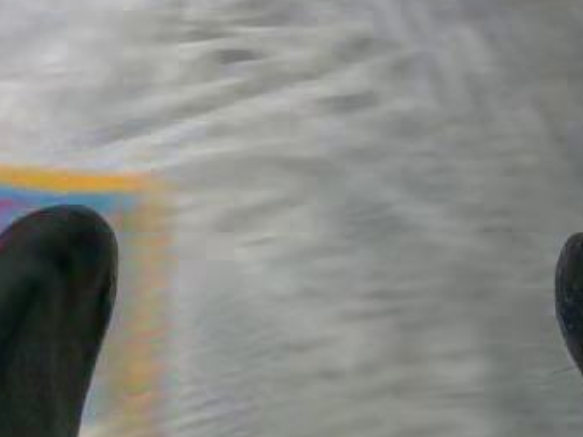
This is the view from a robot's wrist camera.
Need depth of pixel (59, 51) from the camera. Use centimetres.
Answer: 46.3
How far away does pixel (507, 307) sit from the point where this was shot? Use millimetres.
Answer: 310
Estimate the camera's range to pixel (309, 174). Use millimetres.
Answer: 379
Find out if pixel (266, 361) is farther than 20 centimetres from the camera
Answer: yes
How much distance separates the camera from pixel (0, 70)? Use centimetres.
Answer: 43.2
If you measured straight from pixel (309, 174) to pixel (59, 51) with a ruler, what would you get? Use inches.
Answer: 7.9
